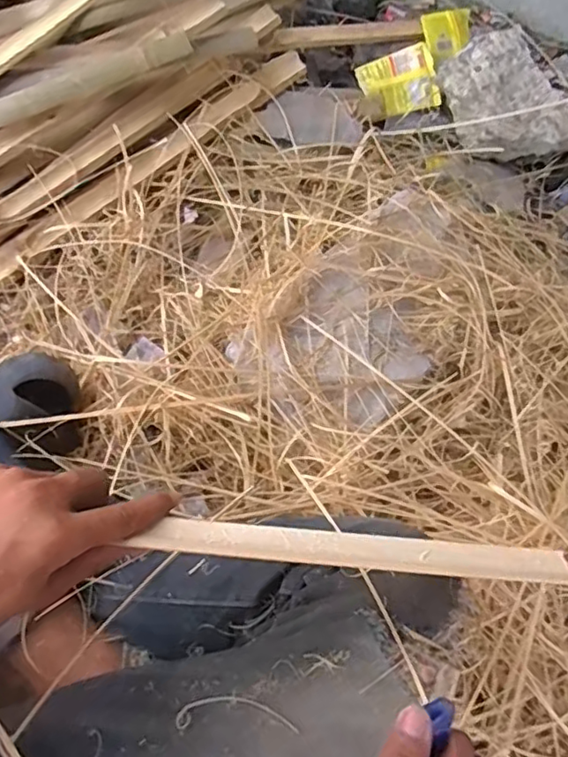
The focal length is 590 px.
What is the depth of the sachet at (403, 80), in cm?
97.3
